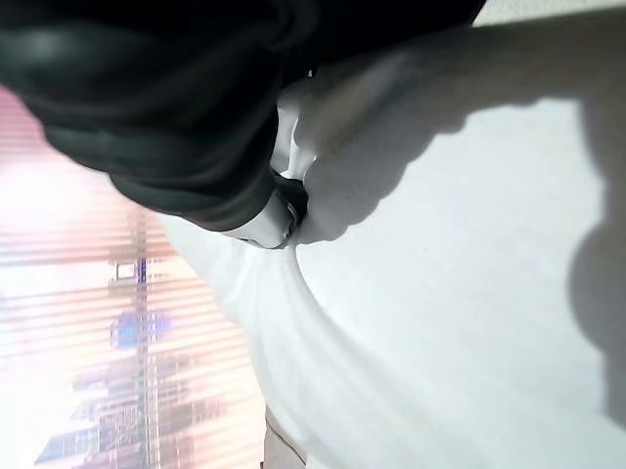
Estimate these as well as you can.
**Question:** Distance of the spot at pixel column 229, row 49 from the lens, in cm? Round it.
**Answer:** Approximately 7 centimetres.

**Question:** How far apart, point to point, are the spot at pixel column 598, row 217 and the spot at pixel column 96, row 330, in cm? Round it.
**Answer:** Around 112 centimetres, point to point.

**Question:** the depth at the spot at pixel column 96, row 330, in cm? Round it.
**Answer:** Around 93 centimetres.

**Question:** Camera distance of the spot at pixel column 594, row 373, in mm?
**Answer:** The depth is 85 millimetres.

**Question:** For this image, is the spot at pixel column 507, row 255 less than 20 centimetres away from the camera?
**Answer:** Yes

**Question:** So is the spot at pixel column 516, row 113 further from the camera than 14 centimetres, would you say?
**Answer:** No

